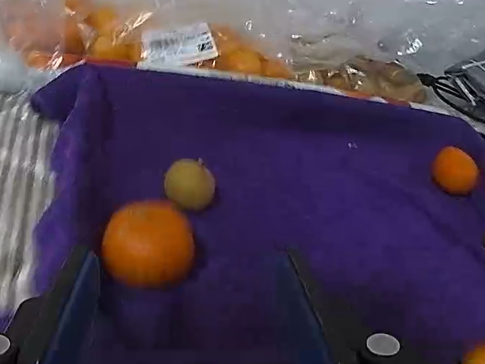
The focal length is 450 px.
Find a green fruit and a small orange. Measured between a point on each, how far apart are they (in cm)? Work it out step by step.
Green fruit: at (188, 183), depth ≈ 23.2 cm
Small orange: at (484, 354), depth ≈ 16.7 cm
Difference in the image plane ≈ 16.8 cm
Depth difference = 23.2 - 16.7 = 6.5 cm
Total distance = √(difference in the image plane² + depth difference²) = √(16.8² + 6.5²) = 18.0 cm
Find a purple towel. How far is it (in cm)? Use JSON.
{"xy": [326, 176], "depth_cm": 29.5}
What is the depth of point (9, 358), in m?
0.068
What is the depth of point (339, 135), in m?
0.331
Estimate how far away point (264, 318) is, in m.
0.196
